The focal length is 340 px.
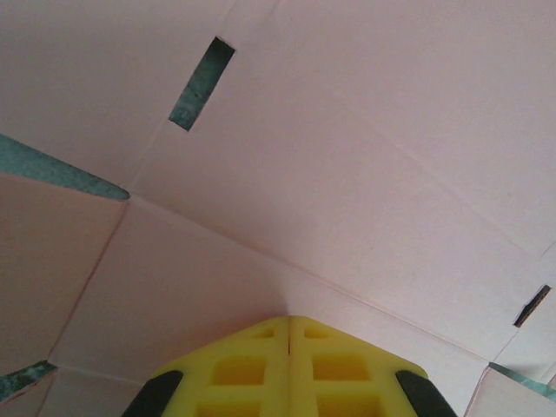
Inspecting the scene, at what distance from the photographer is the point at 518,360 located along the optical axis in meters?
0.136

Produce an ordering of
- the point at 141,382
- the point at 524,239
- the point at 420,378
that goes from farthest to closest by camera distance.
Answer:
1. the point at 524,239
2. the point at 141,382
3. the point at 420,378

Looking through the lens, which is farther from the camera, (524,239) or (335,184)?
(524,239)

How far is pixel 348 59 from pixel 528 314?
119 millimetres

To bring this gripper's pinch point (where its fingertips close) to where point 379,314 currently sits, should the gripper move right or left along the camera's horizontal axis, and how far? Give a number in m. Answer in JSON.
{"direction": "right", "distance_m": 0.029}

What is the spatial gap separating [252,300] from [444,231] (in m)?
0.063

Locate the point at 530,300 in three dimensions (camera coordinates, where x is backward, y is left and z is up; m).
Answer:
(-0.127, -0.093, -0.034)

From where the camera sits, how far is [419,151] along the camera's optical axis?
0.095 meters

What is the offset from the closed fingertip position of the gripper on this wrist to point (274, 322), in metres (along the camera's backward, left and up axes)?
(0.008, 0.003, 0.007)

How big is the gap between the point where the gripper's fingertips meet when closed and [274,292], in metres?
0.014

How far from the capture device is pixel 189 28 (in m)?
0.068

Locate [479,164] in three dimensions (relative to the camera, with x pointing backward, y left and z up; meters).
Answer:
(-0.103, -0.060, 0.014)

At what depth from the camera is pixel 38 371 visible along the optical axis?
74 millimetres

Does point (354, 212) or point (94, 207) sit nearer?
point (94, 207)

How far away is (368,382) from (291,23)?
0.243 ft

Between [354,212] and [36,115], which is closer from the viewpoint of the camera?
[36,115]

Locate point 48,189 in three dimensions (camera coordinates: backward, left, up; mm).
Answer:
(-65, 45, 4)

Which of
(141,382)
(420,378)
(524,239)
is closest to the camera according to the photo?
(420,378)

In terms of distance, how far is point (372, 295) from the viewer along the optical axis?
0.102 m

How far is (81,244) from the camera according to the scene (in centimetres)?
6.9

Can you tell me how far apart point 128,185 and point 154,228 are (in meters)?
0.011

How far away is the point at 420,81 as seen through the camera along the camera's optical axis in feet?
0.295

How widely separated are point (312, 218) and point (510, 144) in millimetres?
69

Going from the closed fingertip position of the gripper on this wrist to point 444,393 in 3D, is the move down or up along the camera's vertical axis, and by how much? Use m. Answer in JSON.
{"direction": "down", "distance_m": 0.034}

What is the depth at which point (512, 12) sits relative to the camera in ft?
0.303

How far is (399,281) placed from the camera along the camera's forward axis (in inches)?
4.13

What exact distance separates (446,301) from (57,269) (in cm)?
11.2
